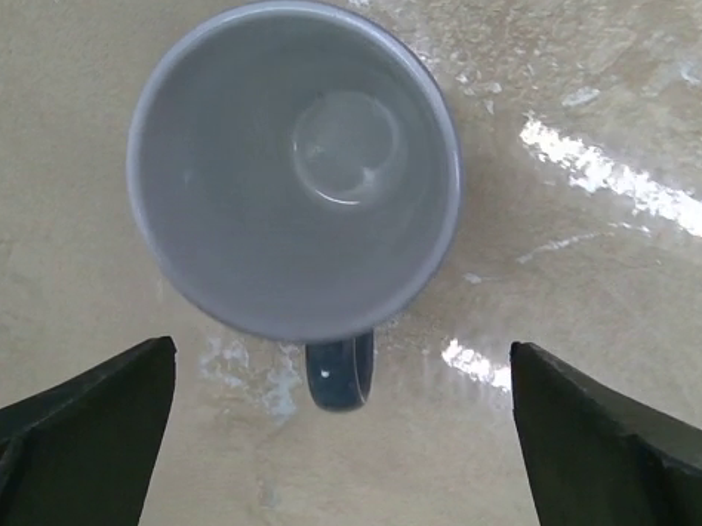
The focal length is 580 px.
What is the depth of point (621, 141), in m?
0.188
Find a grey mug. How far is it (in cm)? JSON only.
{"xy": [295, 157], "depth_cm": 20.2}
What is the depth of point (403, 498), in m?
0.229
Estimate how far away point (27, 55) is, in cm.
20.7
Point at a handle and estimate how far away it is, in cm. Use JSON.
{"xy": [341, 365], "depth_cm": 14.4}
